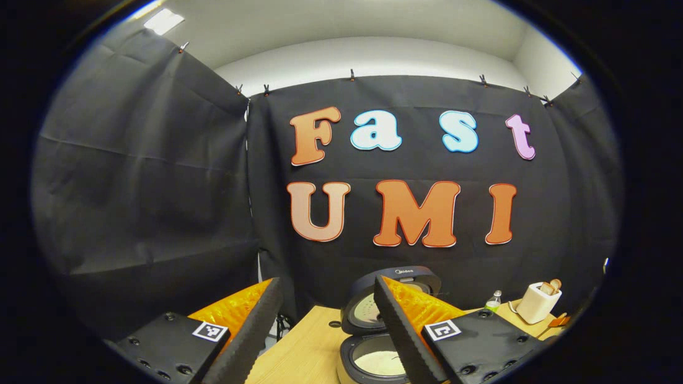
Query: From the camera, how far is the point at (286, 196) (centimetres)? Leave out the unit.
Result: 101.4
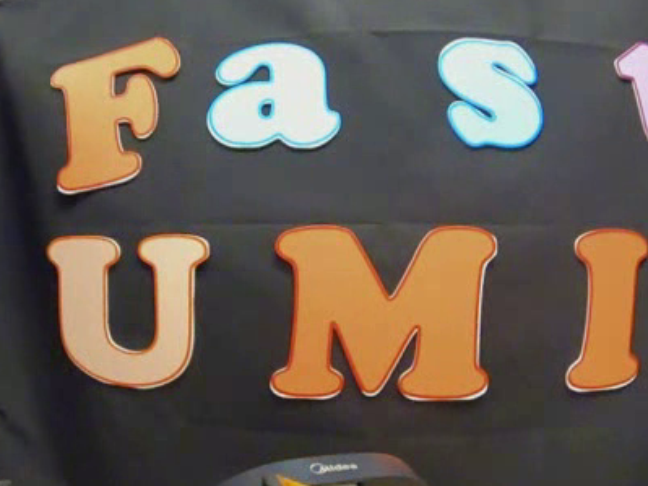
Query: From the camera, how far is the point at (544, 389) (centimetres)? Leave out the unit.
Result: 84.4
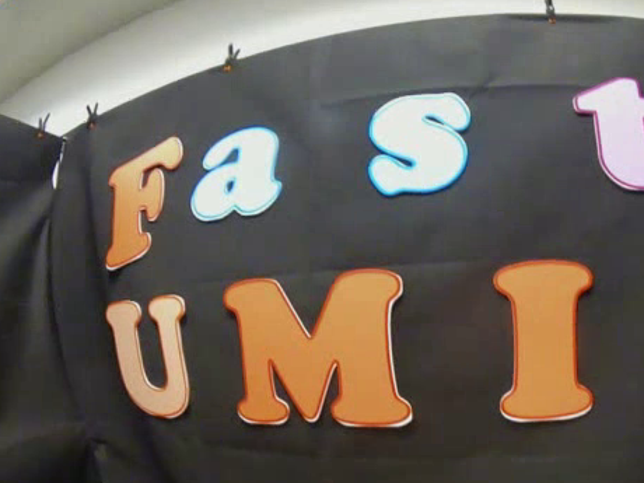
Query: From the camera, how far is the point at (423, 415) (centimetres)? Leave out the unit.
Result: 73.1
